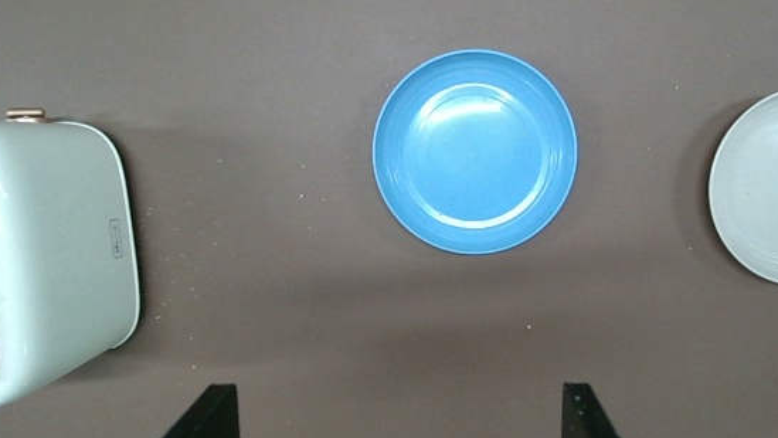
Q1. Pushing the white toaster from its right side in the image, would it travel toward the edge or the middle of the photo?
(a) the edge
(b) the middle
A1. (a)

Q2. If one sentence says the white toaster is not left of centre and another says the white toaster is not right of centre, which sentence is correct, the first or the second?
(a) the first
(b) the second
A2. (b)

